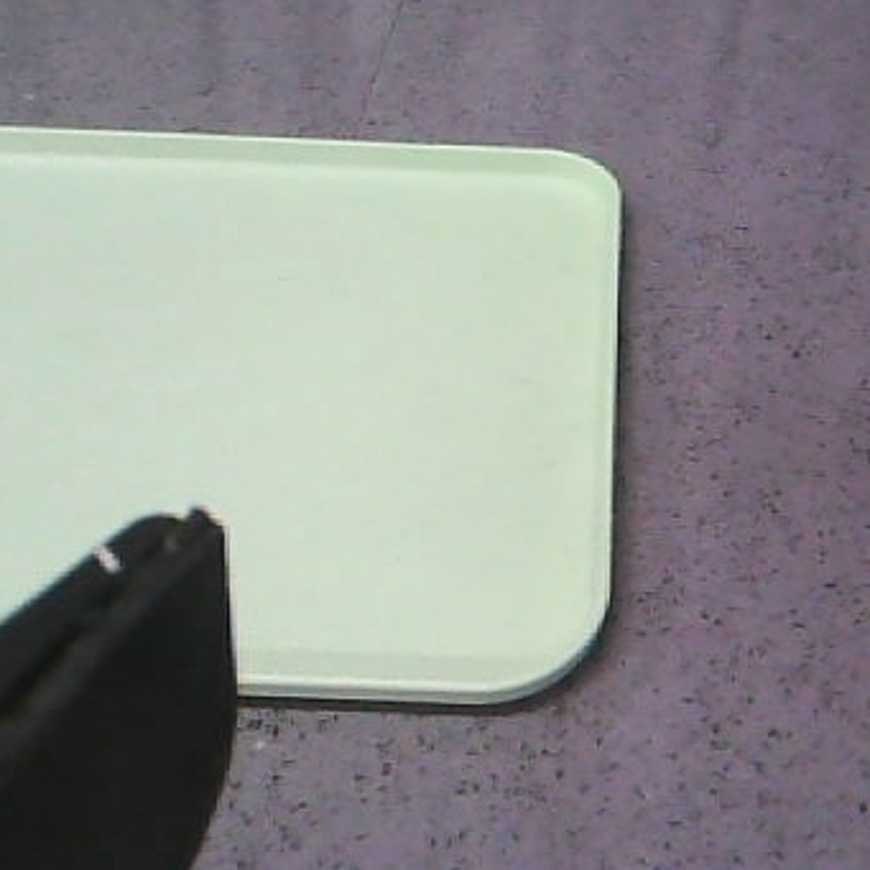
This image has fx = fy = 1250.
Does aligning the hand with the tray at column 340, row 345 involve moving right?
no
Determine if the end effector, advanced 40 centimeters along its pointing direction, would still be short of the tray.
no
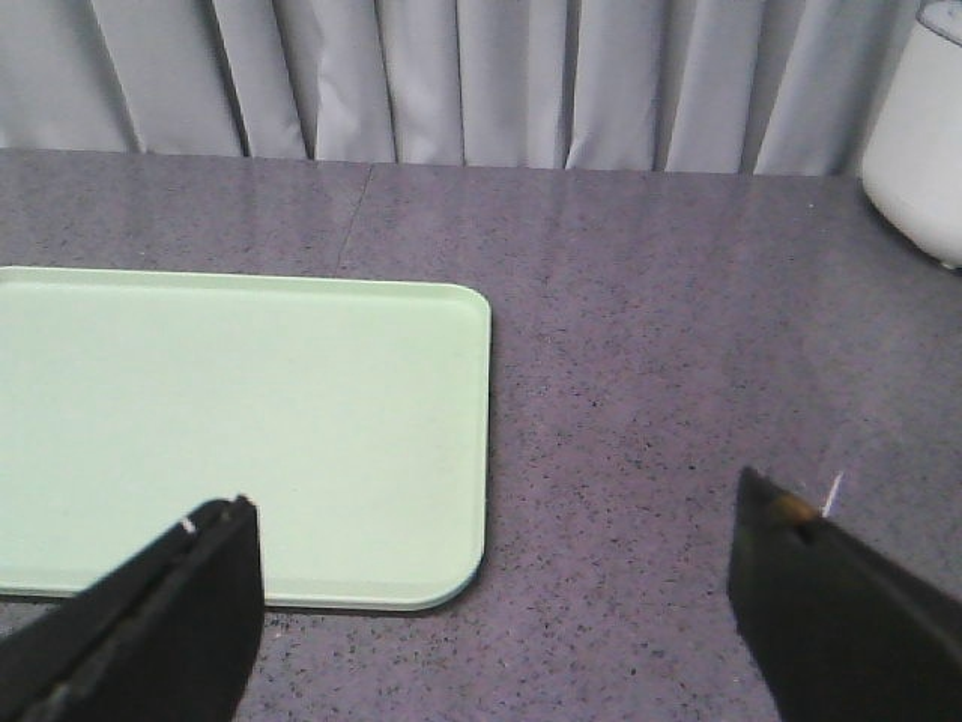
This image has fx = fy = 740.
Does aligning the hand with the tray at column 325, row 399 involve moving right?
no
Determine if the end effector, advanced 69 centimeters along its pointing direction, would still be short of the tray.
no
